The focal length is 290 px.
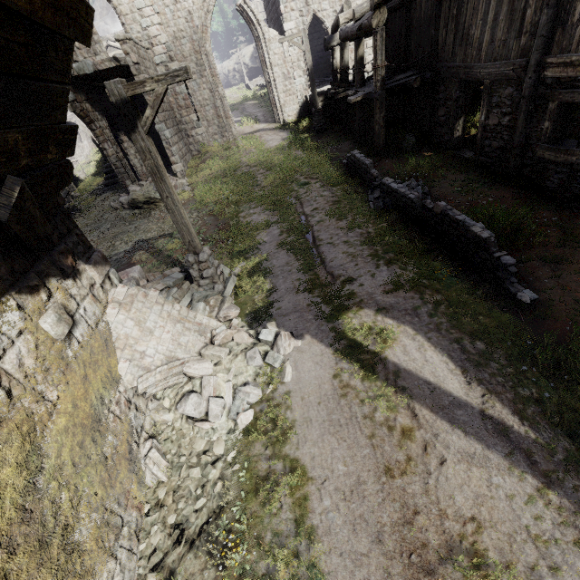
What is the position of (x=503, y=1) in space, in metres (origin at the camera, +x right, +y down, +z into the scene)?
(5.57, -7.53, 7.57)

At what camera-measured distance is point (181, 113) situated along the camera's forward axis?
63.8 ft

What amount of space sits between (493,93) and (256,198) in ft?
27.6

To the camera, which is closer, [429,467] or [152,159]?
[429,467]

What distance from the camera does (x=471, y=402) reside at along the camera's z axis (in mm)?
4070

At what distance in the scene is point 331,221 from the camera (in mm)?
9055

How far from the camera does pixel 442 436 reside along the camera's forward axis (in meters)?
3.87

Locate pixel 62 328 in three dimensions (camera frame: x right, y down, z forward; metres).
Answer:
(-2.97, 0.50, 3.77)

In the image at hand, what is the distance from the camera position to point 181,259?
9.80m

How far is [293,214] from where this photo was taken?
33.1ft

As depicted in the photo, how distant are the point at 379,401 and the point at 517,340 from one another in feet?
8.09

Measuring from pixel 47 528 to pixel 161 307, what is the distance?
3.54m

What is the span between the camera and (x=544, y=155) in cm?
733

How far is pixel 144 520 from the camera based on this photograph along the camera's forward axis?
411 cm

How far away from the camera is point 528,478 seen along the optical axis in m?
3.34

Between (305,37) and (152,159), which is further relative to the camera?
(305,37)

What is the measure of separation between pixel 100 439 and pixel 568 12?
11.7 metres

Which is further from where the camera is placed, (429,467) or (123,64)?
(123,64)

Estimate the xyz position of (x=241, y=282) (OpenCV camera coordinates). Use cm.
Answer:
(-128, -20, 768)

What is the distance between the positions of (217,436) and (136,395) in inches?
62.9

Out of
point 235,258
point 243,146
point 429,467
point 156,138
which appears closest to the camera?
point 429,467

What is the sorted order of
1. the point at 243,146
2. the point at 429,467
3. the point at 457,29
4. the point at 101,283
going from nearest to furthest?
the point at 429,467 → the point at 101,283 → the point at 457,29 → the point at 243,146

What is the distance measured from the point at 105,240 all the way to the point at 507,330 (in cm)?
1466
